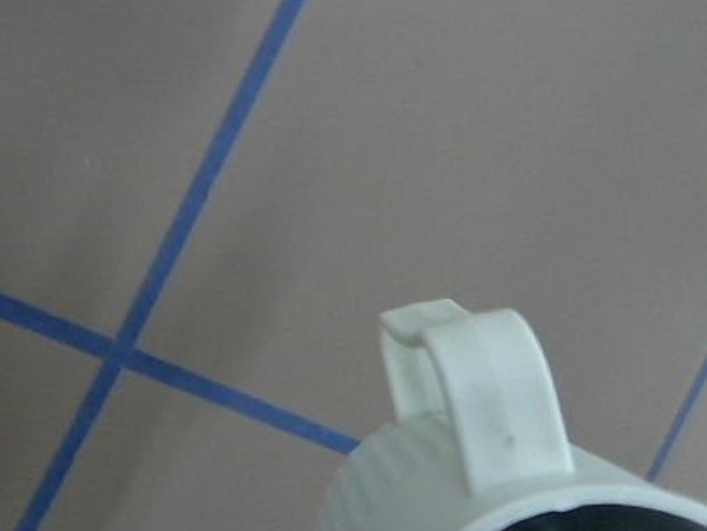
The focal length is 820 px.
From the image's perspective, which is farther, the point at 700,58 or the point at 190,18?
the point at 700,58

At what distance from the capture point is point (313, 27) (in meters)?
0.367

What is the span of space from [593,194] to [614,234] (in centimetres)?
3.3

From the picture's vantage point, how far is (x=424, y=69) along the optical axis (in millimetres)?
404

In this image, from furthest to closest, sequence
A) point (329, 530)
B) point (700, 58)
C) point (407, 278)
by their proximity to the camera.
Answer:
point (700, 58) > point (407, 278) > point (329, 530)

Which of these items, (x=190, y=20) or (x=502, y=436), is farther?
(x=190, y=20)

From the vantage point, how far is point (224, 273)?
14.71 inches

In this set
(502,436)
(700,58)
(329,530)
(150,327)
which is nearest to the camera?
(502,436)

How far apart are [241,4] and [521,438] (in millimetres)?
251

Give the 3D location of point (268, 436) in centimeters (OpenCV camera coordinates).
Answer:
(-4.2, 8.5, 40.7)

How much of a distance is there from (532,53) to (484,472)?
1.060ft

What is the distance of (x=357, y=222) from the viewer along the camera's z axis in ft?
1.329

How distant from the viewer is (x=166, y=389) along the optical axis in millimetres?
372

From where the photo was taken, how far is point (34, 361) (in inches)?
13.26

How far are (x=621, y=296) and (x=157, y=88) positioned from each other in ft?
1.045

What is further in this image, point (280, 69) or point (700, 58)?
point (700, 58)

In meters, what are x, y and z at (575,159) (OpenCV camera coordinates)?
(0.124, -0.060, 0.470)

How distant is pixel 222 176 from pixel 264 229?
34 millimetres

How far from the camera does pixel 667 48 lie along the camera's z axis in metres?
0.486

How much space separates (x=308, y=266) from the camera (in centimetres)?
39.7

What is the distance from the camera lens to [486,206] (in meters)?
0.445

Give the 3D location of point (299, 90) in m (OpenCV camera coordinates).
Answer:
(-0.025, -0.080, 0.371)

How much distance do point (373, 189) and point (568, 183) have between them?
12.9 cm
